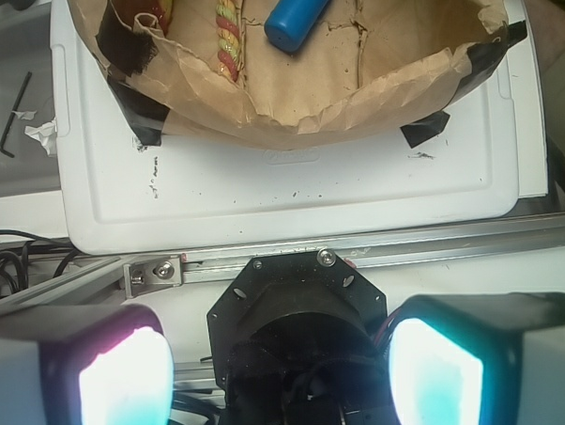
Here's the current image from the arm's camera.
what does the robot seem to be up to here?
probably putting things in or taking them out of a paper bag

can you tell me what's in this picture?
a robot gripper's camera looks down at a brown paper bag with a few items in it, sitting on a white plastic lid or tray next to a metal frame.

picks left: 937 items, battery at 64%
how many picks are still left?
937 items

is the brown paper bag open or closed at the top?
open

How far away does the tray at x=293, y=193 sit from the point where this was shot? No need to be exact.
28 cm

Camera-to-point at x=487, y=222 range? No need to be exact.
28 cm

